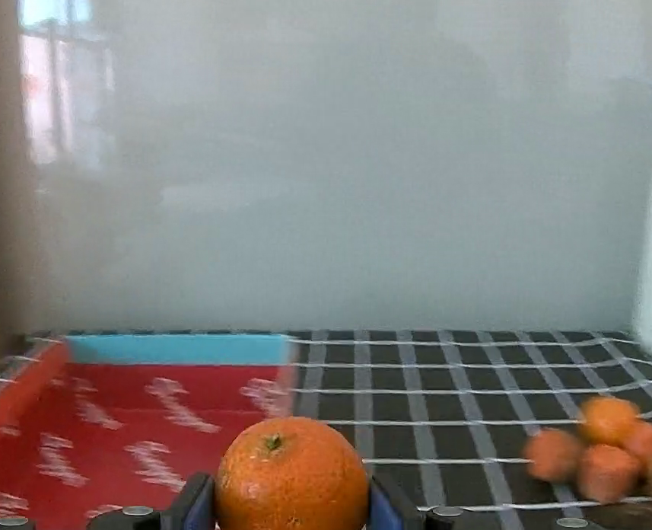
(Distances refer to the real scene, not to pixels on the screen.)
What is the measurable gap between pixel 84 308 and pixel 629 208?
0.57m

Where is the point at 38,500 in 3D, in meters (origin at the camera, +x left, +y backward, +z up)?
(0.160, -0.266, -0.126)

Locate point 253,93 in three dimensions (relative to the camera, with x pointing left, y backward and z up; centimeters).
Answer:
(6.5, -51.5, 16.2)

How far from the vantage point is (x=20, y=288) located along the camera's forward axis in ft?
1.88

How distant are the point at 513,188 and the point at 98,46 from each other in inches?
16.82

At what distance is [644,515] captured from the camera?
0.709 feet

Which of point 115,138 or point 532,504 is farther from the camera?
point 115,138

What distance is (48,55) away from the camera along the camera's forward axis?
0.52 meters

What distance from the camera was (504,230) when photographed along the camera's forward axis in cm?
52.3

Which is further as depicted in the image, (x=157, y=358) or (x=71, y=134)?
(x=71, y=134)

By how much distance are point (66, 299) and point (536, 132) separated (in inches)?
19.99

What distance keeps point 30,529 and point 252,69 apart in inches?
19.20

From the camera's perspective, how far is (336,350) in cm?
48.4

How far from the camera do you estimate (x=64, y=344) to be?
361 millimetres

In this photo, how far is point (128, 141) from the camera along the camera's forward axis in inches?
20.96

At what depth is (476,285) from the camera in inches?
21.05

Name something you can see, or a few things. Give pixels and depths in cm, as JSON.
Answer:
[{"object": "red-lined cardboard box", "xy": [111, 426], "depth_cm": 35.0}, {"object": "round mandarin", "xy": [291, 492], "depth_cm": 11.5}]

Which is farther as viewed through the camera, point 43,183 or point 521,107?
point 43,183
